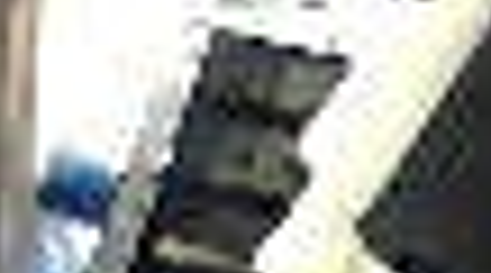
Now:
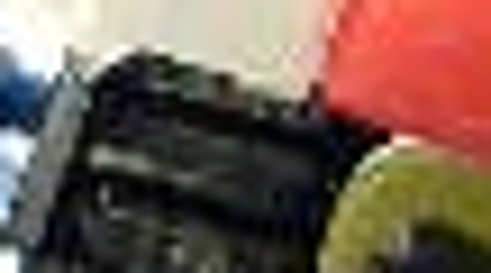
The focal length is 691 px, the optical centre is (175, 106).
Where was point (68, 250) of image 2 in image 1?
out of view
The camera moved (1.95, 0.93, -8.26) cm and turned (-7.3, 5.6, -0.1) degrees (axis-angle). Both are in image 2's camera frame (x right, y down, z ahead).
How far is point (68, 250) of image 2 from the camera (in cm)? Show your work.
Match in image 1: out of view, so can't triangulate
Estimated depth: about 367.2 cm
